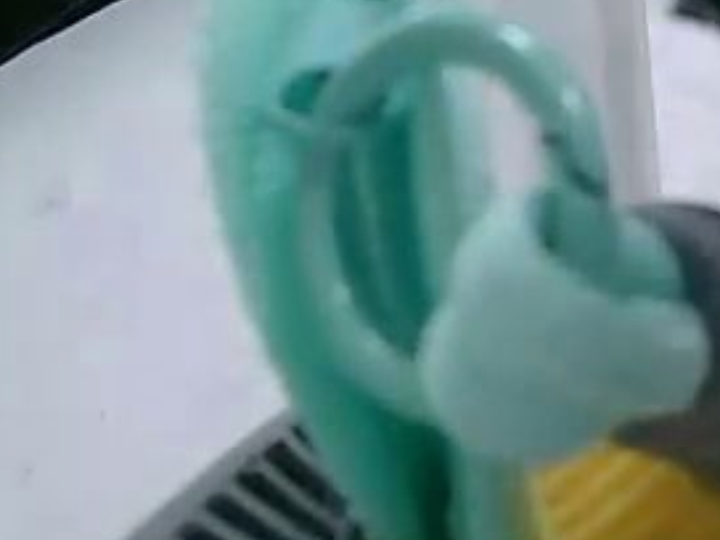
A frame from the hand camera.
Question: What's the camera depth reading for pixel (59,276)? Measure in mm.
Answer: 418 mm

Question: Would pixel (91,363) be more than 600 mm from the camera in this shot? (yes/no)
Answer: no

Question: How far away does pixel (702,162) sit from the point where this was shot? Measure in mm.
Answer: 369 mm

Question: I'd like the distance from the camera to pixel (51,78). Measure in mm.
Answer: 518 mm

